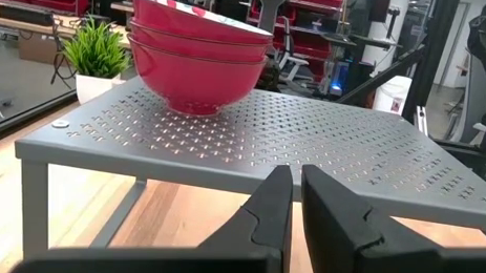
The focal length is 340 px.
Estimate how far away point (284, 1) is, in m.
0.884
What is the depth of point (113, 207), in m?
0.396
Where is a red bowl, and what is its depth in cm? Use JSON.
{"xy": [199, 84], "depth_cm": 25.0}
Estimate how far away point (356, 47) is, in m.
3.469
